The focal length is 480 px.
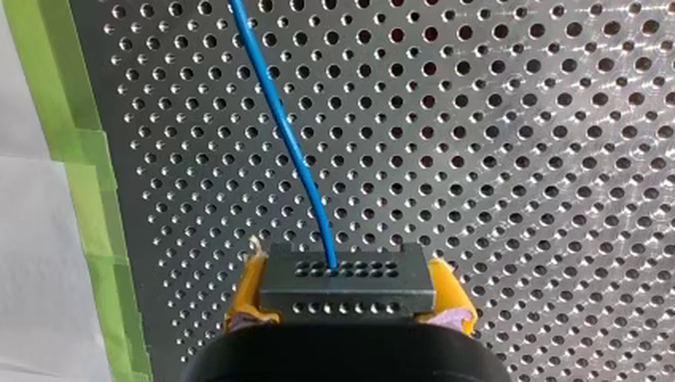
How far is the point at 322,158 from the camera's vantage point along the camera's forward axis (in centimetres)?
33.2

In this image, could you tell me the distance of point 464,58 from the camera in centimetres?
29.1

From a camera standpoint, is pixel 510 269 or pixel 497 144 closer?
pixel 497 144

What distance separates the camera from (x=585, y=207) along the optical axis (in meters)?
0.316

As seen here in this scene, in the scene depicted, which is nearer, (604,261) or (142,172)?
(604,261)

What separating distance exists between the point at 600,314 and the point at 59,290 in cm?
44.8

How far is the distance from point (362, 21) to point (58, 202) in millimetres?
282

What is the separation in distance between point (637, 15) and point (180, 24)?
0.892 feet

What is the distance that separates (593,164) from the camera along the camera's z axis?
1.004 feet

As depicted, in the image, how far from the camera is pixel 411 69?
298 millimetres

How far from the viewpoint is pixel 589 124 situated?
294 mm

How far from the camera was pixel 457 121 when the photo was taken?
307mm

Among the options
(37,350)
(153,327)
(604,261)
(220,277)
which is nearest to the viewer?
(604,261)

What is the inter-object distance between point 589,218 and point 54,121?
1.262 feet

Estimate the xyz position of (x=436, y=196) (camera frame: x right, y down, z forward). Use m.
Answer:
(0.067, -0.005, 0.330)

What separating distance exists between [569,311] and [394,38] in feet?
0.756

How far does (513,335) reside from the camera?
1.203 ft

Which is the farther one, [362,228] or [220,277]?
[220,277]

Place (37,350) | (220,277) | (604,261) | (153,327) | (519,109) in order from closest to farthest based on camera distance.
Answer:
(519,109) < (604,261) < (220,277) < (153,327) < (37,350)

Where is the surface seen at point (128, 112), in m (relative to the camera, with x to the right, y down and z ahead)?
(-0.150, -0.066, 0.343)

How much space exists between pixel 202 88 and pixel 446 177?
0.581 feet

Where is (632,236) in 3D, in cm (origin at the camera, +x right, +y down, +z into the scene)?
(19.5, 2.1, 31.9)

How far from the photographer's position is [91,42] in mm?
326
